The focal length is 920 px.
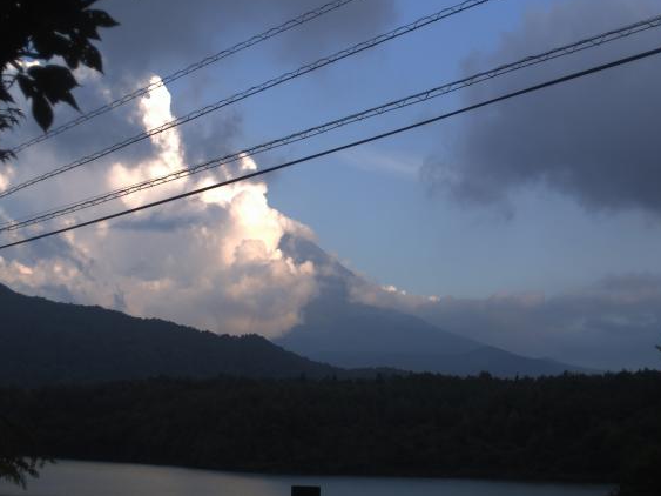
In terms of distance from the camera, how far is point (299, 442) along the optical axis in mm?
60579

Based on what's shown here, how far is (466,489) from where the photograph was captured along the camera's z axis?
4315cm

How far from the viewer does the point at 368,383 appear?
2901 inches

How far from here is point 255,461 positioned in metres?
60.2

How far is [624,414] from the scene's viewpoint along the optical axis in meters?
55.8

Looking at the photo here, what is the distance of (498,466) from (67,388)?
32485 millimetres

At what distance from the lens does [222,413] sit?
67261 millimetres

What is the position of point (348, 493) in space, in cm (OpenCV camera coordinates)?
(74, 1032, 3880)

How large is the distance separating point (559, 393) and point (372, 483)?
1910cm

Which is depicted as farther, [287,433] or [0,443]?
[287,433]

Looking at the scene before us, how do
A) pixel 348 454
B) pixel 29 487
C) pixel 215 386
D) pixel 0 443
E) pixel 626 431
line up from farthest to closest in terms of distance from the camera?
pixel 215 386
pixel 348 454
pixel 626 431
pixel 29 487
pixel 0 443

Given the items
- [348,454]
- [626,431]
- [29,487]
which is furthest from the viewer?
[348,454]

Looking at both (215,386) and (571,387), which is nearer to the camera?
(571,387)

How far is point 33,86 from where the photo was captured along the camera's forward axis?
450 centimetres

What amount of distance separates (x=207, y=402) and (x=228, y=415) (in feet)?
16.2

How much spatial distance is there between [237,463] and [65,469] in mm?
12889

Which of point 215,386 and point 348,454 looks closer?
point 348,454

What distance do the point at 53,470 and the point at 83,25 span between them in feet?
160

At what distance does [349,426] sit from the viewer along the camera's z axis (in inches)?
2481

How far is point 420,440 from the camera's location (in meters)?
59.8

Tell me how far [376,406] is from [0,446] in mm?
47811

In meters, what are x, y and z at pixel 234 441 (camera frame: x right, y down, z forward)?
(-6.53, 13.11, 62.55)

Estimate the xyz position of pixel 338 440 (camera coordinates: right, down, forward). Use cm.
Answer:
(55, 1279, 6134)
